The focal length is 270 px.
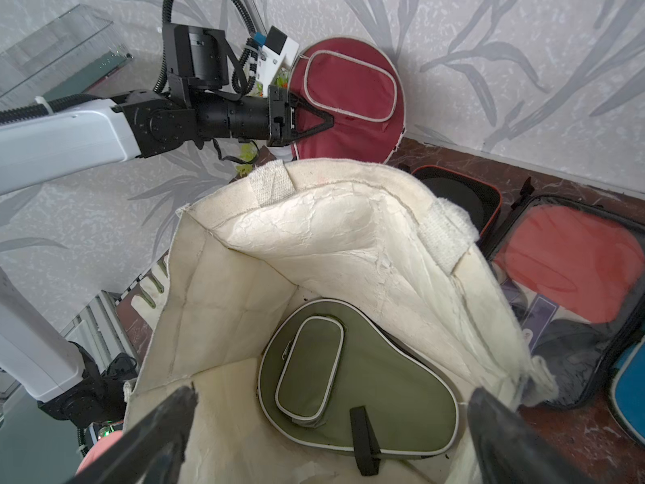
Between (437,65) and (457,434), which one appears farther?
(437,65)

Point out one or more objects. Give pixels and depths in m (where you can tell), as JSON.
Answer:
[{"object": "olive paddle case", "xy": [402, 376], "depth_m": 0.377}, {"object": "clear-fronted zip case", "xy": [569, 259]}]

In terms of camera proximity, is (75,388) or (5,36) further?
(5,36)

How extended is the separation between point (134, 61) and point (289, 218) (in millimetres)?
583

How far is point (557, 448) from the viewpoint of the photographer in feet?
1.006

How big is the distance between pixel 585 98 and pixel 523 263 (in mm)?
242

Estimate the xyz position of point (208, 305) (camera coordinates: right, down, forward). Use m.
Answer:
(-0.120, 0.063, 0.289)

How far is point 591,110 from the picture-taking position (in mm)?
393

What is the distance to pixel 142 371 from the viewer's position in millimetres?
223

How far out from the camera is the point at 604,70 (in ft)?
1.166

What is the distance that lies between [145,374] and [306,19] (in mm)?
690

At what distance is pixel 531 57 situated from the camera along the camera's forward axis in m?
0.397

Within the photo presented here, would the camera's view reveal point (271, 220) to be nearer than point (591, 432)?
Yes

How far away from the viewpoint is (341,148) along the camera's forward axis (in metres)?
0.474

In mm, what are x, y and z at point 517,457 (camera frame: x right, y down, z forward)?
(50, 52, 69)

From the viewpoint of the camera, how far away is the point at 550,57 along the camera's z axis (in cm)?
38.2

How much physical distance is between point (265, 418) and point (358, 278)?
21.8 centimetres

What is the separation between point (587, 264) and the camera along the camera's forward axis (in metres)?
0.361
